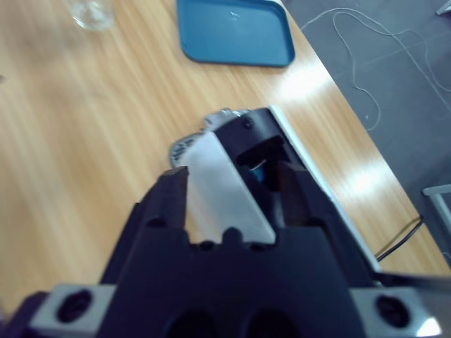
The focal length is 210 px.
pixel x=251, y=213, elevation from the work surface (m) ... 0.218
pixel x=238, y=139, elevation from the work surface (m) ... 0.219
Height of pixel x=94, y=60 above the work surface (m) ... 0.000
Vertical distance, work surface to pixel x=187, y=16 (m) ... 0.000
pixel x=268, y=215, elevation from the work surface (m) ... 0.221
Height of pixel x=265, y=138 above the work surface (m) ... 0.220
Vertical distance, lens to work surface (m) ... 0.345
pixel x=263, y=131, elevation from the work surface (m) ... 0.219
